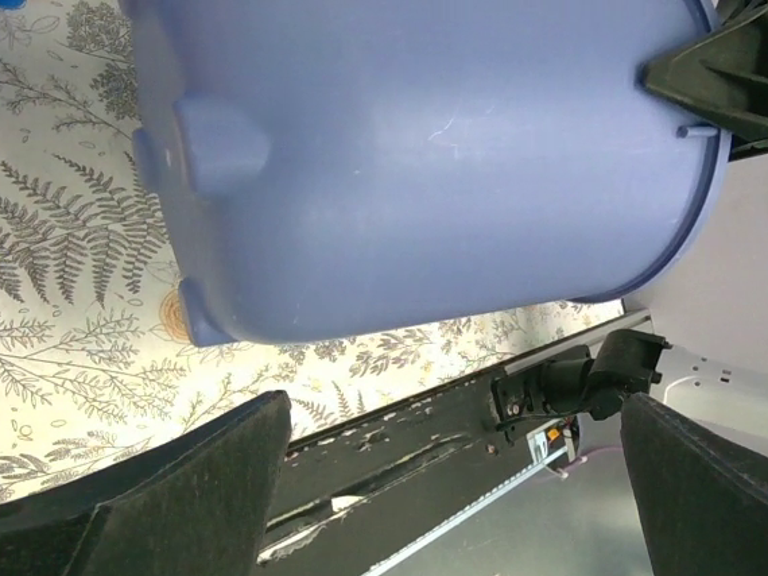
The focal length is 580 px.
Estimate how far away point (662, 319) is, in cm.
93.7
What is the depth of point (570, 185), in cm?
28.2
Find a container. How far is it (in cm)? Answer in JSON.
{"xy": [417, 165], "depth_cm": 23.8}
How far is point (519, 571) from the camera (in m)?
0.632
